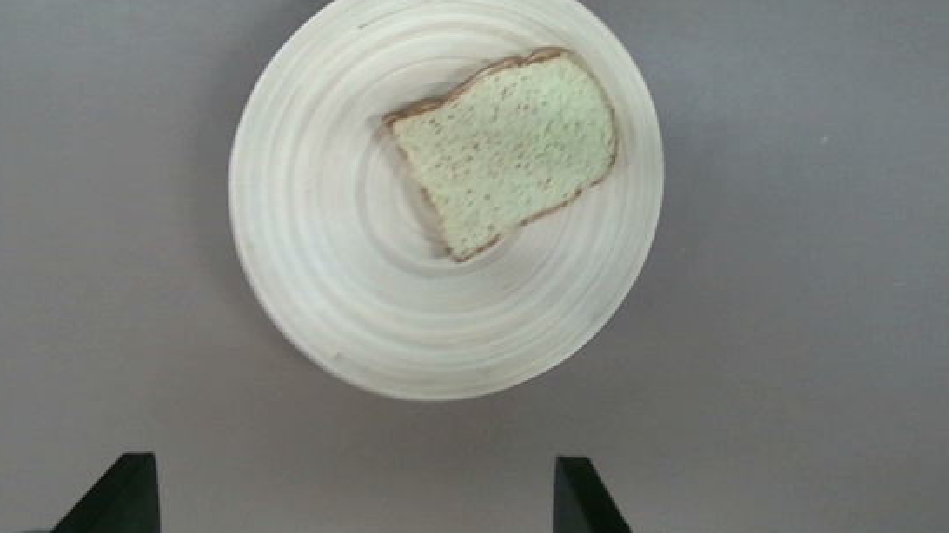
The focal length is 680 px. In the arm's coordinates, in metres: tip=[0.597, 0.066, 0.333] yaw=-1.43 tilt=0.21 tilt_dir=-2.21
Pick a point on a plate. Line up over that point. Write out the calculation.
Plate: pixel (308, 202)
Where the gripper would land: (316, 228)
Error right in the image ≈ -0.004 m
Error up in the image ≈ 0.019 m
Image right, in the arm's axes = (cos(yaw), sin(yaw)) = (cos(-1.43), sin(-1.43)) = (0.140, -0.990)
Image up, in the arm's axes = (-sin(yaw), cos(yaw)) = (0.990, 0.140)
Move = error right × image right + error up × image up = -0.004 × (0.140, -0.990) + 0.019 × (0.990, 0.140) = (0.018, 0.007) m
Goal = tip + move = (0.597, 0.066) + (0.018, 0.007) = (0.615, 0.073) m
Distance to move = √(0.018² + 0.007²) = 0.019 m
Lined up before the move (within 0.02 m)? 0.019 < 0.02, so yes
